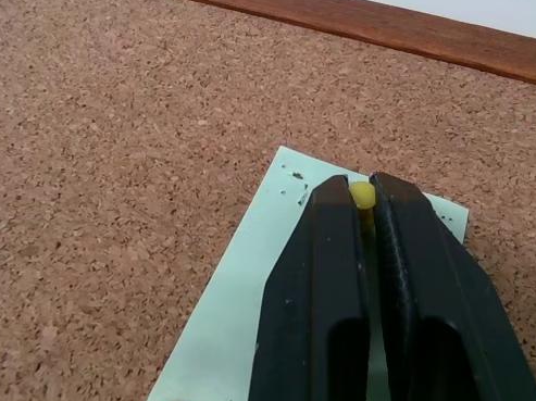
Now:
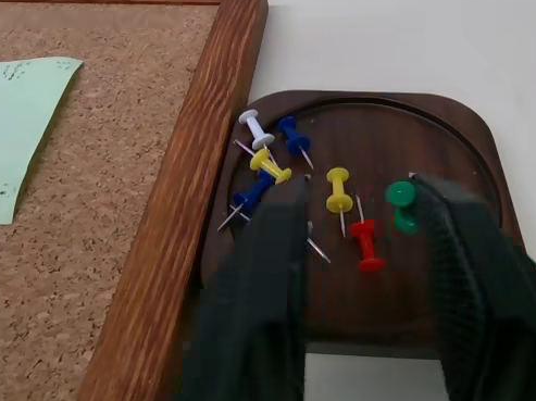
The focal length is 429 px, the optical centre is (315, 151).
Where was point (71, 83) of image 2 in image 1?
hidden
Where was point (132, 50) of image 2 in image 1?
[514, 175]
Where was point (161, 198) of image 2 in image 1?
out of view
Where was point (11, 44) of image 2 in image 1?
[320, 110]
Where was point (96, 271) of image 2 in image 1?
out of view
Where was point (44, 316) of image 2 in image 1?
out of view
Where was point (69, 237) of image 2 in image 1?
out of view
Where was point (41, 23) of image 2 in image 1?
[356, 78]
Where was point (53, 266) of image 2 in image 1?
out of view
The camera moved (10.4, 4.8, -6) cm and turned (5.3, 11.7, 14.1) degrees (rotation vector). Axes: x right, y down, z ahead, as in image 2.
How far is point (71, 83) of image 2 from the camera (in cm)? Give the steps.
Same point in image 1: hidden, so can't triangulate
Depth by eye ≈ 16.2 cm
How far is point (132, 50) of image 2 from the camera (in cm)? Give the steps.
Same point in image 1: (514, 175)
Lens distortion: small
Without the rotation = (514, 175) rotated by (-5.3, -11.7, -14.1) degrees = (421, 176)
Parallax in x = 421 - 132 = 289 px
Pixels from centre = 421 - 315 = 106 px
Depth = (focal length · move right - pixels from centre · move ahead) / parallax = (429 · 10.4 - 106 · (-6)) / 289 = (4461.6 - (-636)) / 289 = 5097.6 / 289 = 17.6 cm
